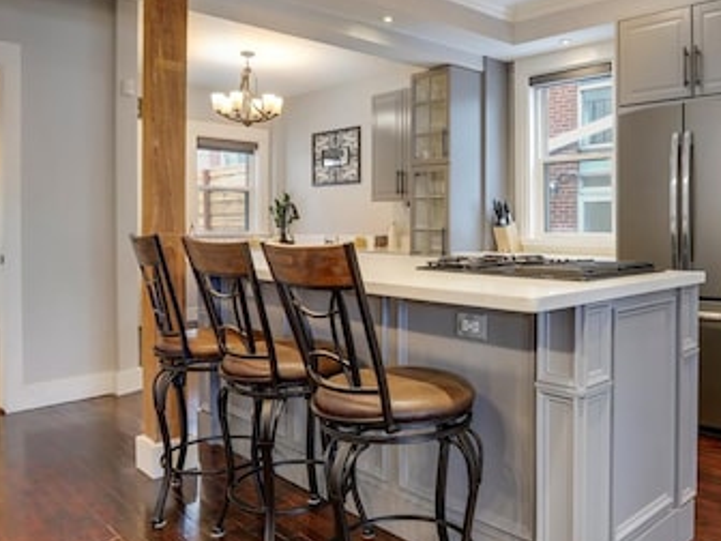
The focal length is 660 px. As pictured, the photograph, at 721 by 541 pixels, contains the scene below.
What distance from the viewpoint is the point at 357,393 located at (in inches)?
68.7

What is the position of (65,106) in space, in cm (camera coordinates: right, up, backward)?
(-180, 104, -448)

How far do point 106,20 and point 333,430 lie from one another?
3.79m

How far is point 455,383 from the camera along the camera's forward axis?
1.90m

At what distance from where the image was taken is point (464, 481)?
219 centimetres

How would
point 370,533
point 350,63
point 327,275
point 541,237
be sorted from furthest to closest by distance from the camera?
1. point 350,63
2. point 541,237
3. point 370,533
4. point 327,275

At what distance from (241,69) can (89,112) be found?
2.50 metres

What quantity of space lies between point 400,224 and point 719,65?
3587 millimetres

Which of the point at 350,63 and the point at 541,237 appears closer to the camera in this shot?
the point at 541,237

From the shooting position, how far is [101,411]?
4304mm

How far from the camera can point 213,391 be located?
345cm

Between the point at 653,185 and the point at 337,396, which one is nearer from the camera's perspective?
the point at 337,396

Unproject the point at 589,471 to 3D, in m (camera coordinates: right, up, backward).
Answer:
(0.63, -0.55, -1.75)

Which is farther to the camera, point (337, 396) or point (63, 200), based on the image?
point (63, 200)

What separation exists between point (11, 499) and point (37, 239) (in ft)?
6.17

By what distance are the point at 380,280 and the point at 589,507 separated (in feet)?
2.97

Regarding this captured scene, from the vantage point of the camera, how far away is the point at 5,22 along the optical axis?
4.24 m

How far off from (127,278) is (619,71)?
137 inches

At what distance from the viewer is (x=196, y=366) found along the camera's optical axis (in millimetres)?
2685

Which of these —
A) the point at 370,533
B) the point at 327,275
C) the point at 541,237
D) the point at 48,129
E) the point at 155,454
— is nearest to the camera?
the point at 327,275

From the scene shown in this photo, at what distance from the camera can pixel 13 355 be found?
438 centimetres

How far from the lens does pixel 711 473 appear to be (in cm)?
284

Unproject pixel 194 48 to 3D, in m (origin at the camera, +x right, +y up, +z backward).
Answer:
(-1.42, 1.98, -6.08)
